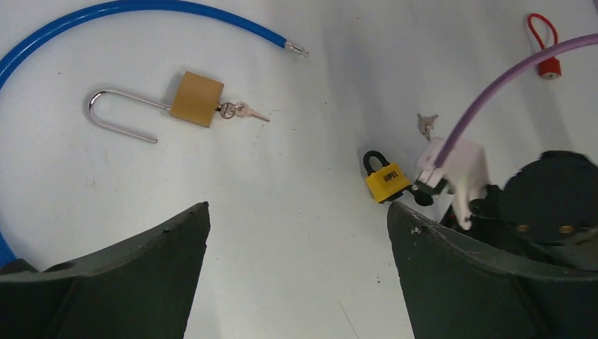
how far ahead of the gripper tips is the key @ x=243, y=112 along its axis
Answer in centimetres.
Answer:
20.7
Distance of the yellow OPEL padlock @ x=387, y=181 from the gripper fingertips? Answer in centimetres.
Answer:
24.5
How big is the sideways gap from the hand to the key @ x=243, y=112, and which way? Answer in centimetres.
Answer:
6.8 left
